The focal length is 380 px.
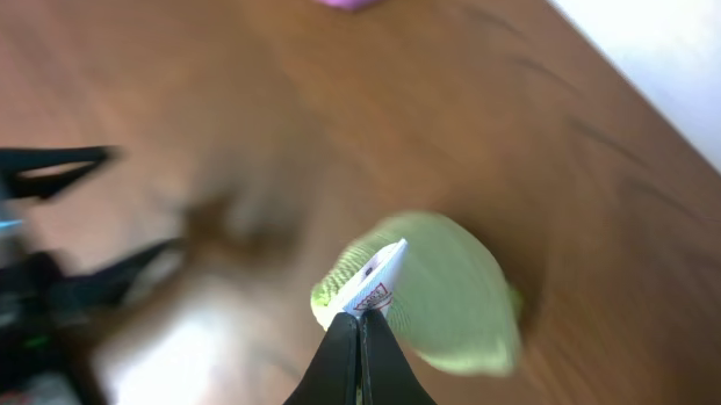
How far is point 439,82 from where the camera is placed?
18.89 inches

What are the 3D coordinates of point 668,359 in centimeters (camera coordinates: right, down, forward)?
(33.8, 17.2, 41.7)

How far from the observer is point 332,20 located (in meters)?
0.495

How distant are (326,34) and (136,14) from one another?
25.8cm

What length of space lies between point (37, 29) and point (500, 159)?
0.625 m

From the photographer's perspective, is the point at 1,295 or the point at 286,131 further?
the point at 286,131

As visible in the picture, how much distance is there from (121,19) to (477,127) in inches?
19.26

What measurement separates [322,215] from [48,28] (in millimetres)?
447

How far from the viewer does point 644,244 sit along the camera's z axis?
0.442 metres

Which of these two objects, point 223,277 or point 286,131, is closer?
point 223,277

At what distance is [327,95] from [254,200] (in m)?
0.159

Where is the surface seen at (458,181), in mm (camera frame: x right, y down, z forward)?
(117, -25, 454)

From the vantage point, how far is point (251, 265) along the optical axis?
1.410 feet

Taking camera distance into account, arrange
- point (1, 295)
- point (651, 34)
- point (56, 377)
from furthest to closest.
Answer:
point (651, 34), point (56, 377), point (1, 295)

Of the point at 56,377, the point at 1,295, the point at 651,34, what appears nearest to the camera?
the point at 1,295

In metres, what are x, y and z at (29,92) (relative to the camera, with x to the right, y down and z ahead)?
(-0.423, -0.141, 0.469)

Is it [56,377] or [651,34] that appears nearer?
[56,377]

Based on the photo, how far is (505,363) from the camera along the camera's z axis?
411 millimetres

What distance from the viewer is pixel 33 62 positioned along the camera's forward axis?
0.477 m

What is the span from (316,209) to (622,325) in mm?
369

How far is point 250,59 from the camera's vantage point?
0.482 m

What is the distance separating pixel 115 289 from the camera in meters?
0.252

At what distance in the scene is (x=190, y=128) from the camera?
0.462 m
